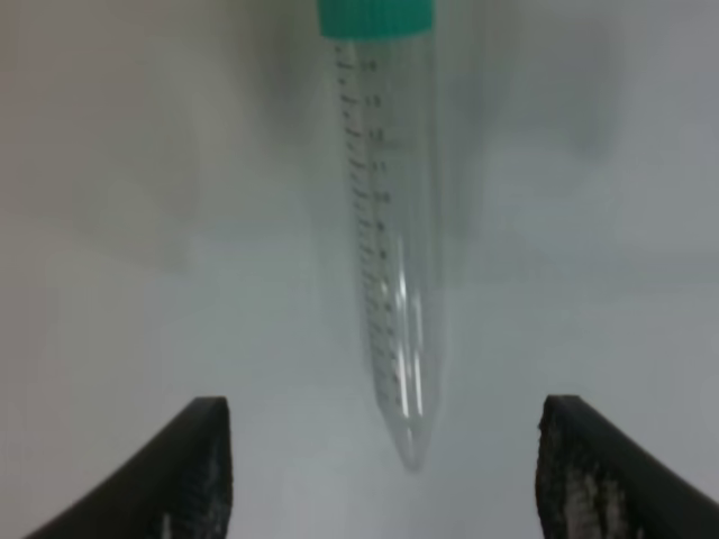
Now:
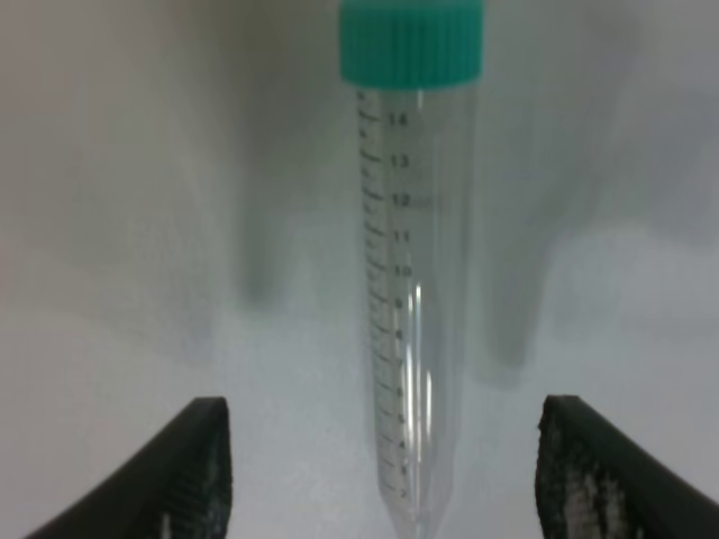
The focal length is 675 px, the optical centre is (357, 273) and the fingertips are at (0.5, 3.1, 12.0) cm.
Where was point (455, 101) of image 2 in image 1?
[414, 47]
